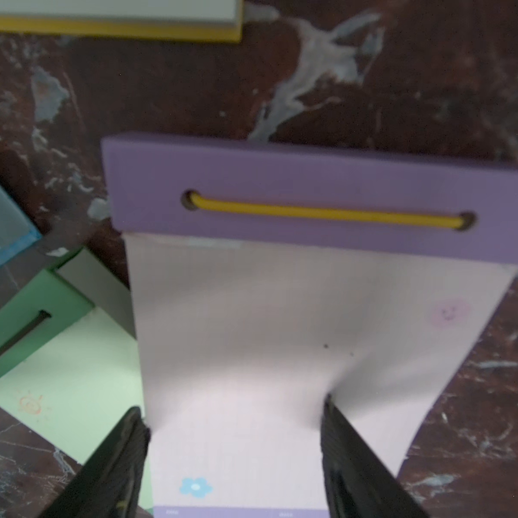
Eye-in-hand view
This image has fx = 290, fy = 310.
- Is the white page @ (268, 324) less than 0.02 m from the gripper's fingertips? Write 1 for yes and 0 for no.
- 0
